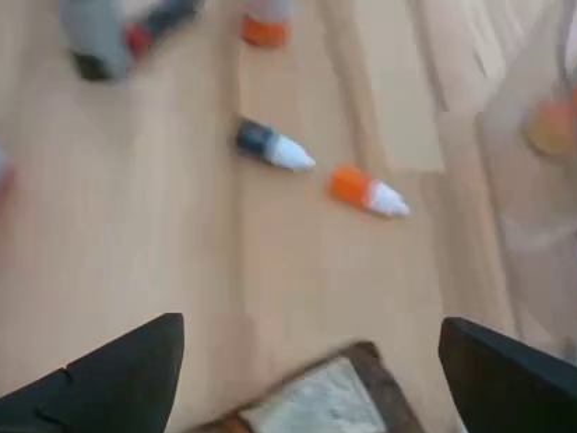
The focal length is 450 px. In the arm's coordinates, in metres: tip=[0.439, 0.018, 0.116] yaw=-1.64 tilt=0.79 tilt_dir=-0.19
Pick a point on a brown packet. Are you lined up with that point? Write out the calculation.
Brown packet: pixel (317, 419)
Spot straight below the gripper: (268, 397)
Error right in the picture ≈ 0.025 m
Error up in the picture ≈ -0.010 m
Picture right, in the arm's axes = (cos(yaw), sin(yaw)) = (cos(-1.64), sin(-1.64)) = (-0.069, -0.998)
Picture up, in the arm's axes = (-sin(yaw), cos(yaw)) = (0.998, -0.069)
Move = error right * picture right + error up * picture up = 0.025 * (-0.069, -0.998) + (-0.010) * (0.998, -0.069) = (-0.012, -0.024) m
New position = tip + move = (0.439, 0.018) + (-0.012, -0.024) = (0.427, -0.006) m
Length of the move = sqrt((-0.012)^2 + (-0.024)^2) = 0.027 m
Lined up (within 0.02 m)? 0.027 >= 0.02, so no
